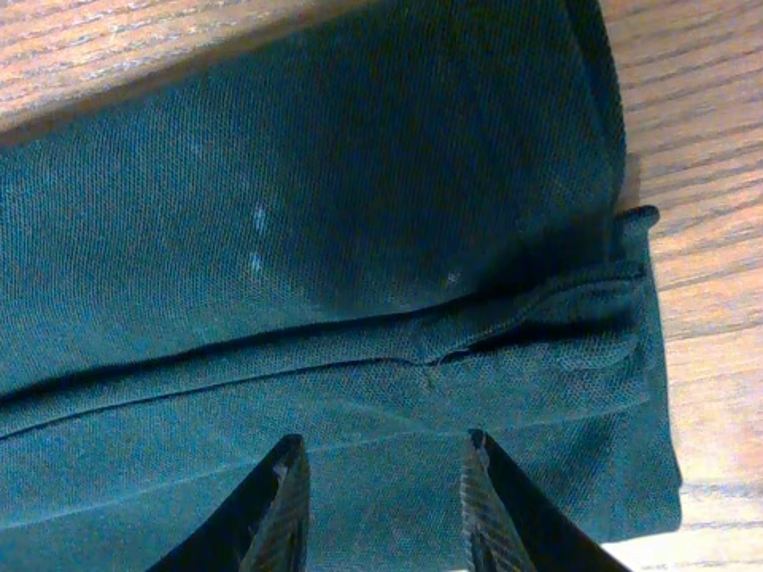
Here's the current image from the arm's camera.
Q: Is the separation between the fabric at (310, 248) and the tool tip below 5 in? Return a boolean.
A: true
